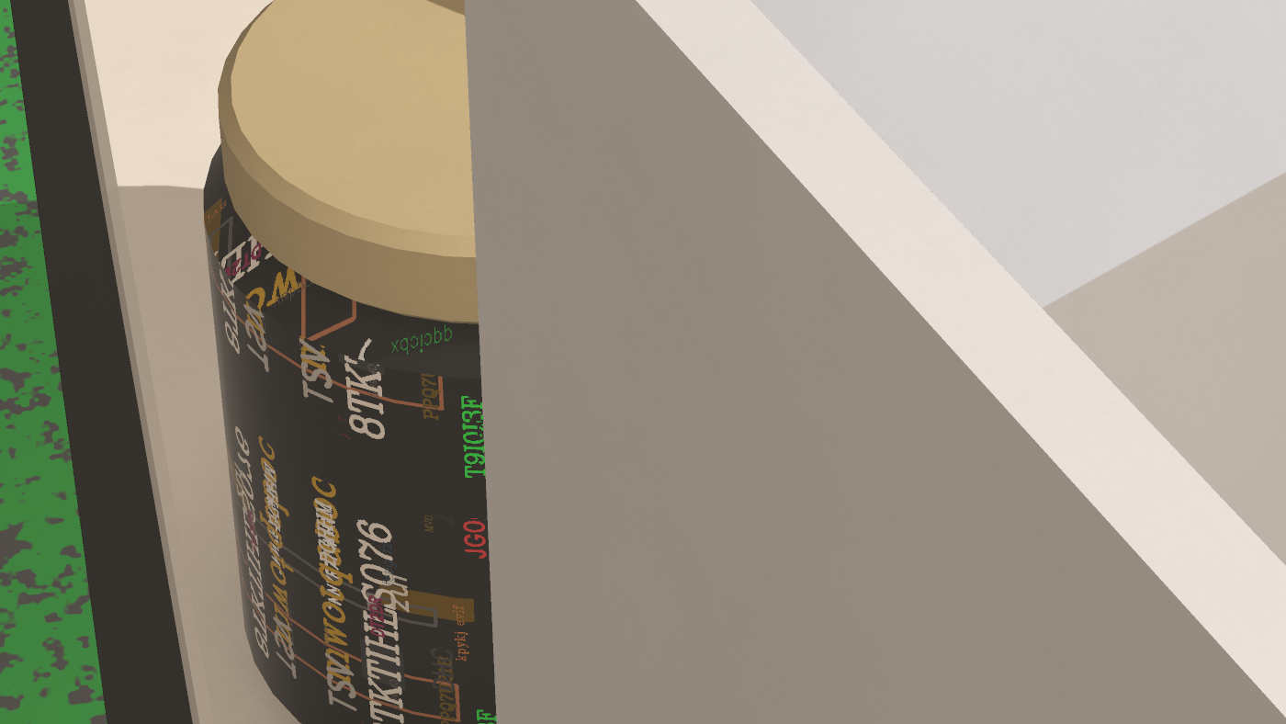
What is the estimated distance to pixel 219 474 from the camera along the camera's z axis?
0.639 m

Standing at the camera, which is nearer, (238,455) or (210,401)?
(238,455)

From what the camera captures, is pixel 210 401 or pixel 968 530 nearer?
pixel 968 530

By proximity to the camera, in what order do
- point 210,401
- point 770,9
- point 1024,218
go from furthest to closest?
point 210,401
point 1024,218
point 770,9

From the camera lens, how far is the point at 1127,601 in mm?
300

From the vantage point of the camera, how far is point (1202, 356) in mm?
469

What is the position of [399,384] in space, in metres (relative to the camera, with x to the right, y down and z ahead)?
(-0.033, 0.003, 0.527)

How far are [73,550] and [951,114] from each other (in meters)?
1.170

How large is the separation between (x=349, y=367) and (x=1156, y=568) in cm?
24.8

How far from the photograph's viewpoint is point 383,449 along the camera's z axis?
536mm

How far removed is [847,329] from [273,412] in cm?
22.5

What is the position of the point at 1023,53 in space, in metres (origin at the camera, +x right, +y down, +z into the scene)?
(0.042, -0.034, 0.425)

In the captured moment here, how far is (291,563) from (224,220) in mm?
53

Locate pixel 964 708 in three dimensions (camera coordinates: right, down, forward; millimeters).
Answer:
(28, 30, 334)

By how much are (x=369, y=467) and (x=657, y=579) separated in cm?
14.9

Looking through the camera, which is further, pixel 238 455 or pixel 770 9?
pixel 238 455

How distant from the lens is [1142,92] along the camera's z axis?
0.437m

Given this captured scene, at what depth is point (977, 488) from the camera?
31.9 centimetres

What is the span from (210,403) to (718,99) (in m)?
0.321

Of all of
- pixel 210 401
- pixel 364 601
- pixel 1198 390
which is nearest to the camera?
pixel 1198 390

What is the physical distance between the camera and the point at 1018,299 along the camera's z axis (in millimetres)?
320

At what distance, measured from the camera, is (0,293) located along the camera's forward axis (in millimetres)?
1691

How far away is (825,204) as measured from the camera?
33.0cm
